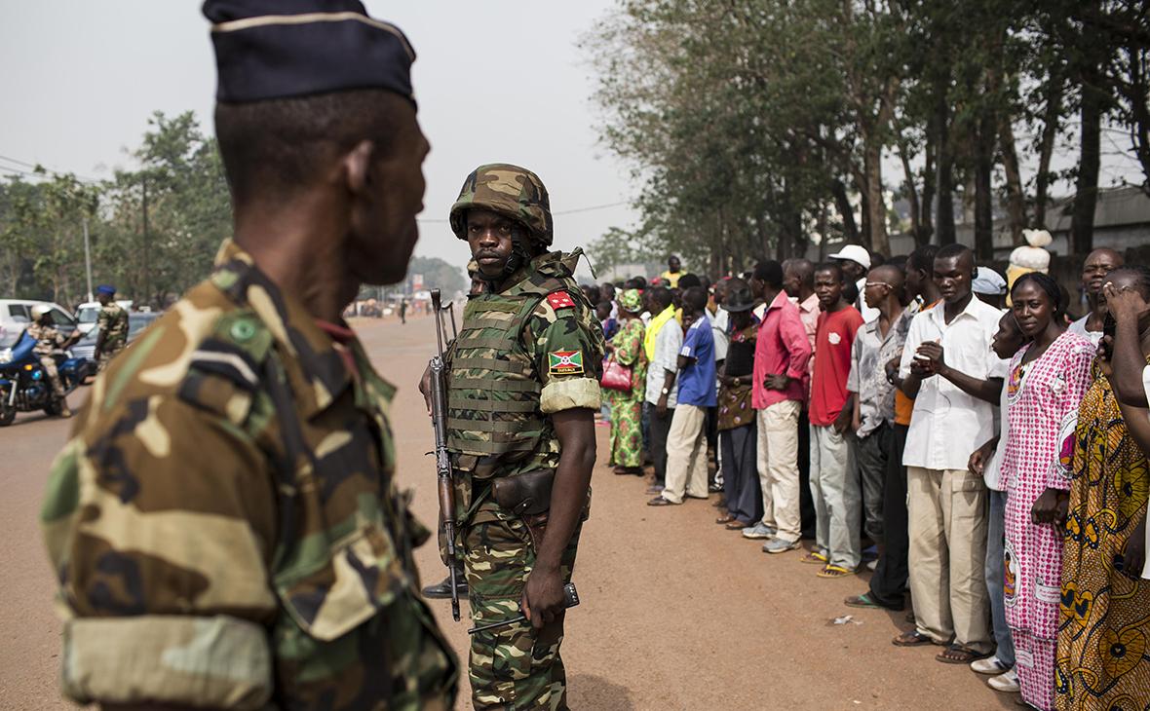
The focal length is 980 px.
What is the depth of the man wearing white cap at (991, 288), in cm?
549.6
